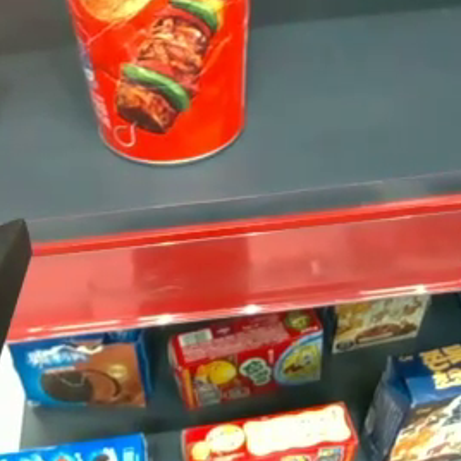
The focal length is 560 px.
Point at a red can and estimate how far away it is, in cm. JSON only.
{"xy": [159, 9], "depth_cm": 18.2}
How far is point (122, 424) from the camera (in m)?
0.575
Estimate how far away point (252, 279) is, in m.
0.221
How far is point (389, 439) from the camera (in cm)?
46.9
